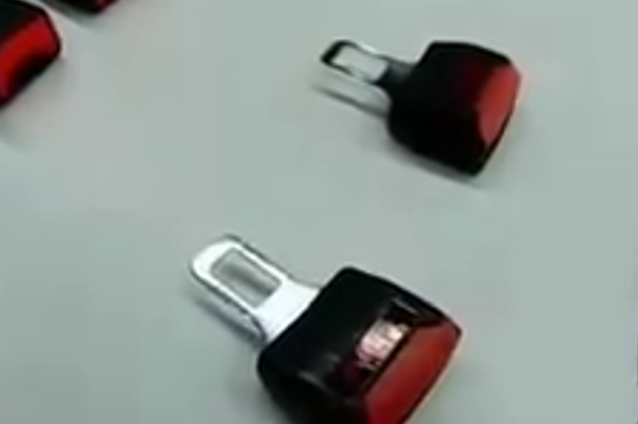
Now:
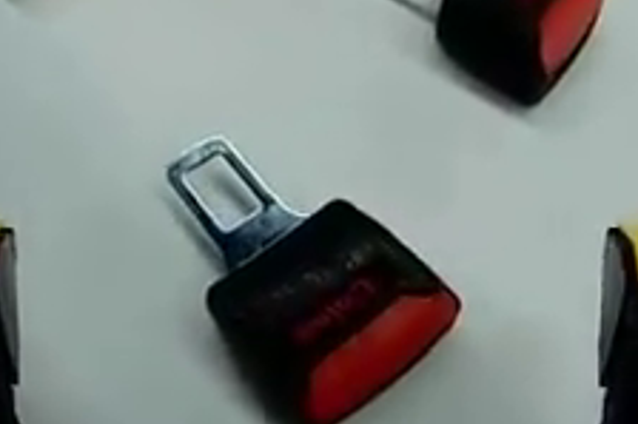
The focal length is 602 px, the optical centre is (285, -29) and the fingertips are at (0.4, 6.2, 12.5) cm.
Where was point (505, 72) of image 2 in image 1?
[452, 151]
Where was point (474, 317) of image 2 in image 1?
[471, 348]
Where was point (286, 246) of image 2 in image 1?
[311, 312]
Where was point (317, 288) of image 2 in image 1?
[349, 337]
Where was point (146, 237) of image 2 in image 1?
[182, 327]
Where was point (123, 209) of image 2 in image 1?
[154, 306]
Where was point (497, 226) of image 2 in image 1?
[471, 273]
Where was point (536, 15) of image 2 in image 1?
[471, 102]
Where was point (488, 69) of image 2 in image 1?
[436, 150]
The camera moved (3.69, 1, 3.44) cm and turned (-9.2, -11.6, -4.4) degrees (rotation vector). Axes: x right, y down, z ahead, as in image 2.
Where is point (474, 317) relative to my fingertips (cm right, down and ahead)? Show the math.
Match in image 1: (471, 348)
Lens distortion: noticeable, but triangulation still works here
Without the rotation = (471, 348) rotated by (9.2, 11.6, 4.4) degrees = (565, 265)
Shift in x = 565 - 474 = 91 px
Pixels from centre = 565 - 285 = 280 px
Depth = (focal length · move right - pixels from centre · move ahead) / shift = (602 · 3.69 - 280 · 3.44) / 91 = (2221.38 - 963.2) / 91 = 1258.18 / 91 = 13.8 cm
Right of the camera ≈ 5.1 cm
Down from the camera ≈ 9.4 cm
From the fingertips = (right, down, depth) - fingertips = (5.1, 9.4, 13.8) - (0.4, 6.2, 12.5) = (4.7, 3.2, 1.3) cm
Would closing now pinch that exact spot? no
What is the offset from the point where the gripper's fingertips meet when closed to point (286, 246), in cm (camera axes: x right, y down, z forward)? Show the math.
Match in image 1: (311, 312)
Lens distortion: noticeable, but triangulation still works here
Without the rotation = (311, 312) rotated by (9.2, 11.6, 4.4) degrees = (408, 206)
Shift in x = 408 - 286 = 122 px
Pixels from centre = 408 - 285 = 123 px
Depth = (focal length · move right - pixels from centre · move ahead) / shift = (602 · 3.69 - 123 · 3.44) / 122 = (2221.38 - 423.12) / 122 = 1798.26 / 122 = 14.7 cm
Right of the camera ≈ 0.0 cm
Down from the camera ≈ 7.3 cm
From the fingertips = (right, down, depth) - fingertips = (0.0, 7.3, 14.7) - (0.4, 6.2, 12.5) = (-0.4, 1.1, 2.2) cm
Would closing now pinch that exact spot? no
